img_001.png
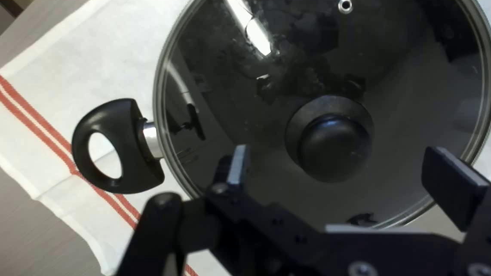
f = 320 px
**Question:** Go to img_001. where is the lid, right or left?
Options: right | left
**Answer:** right

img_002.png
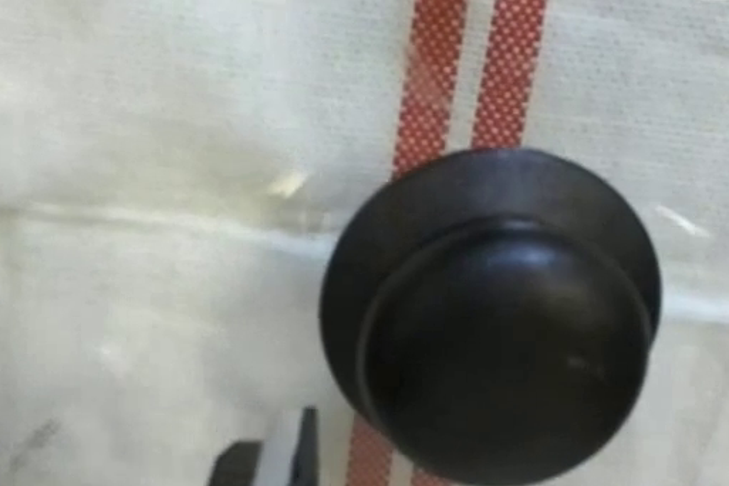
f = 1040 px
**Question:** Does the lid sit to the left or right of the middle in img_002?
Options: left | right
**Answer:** left

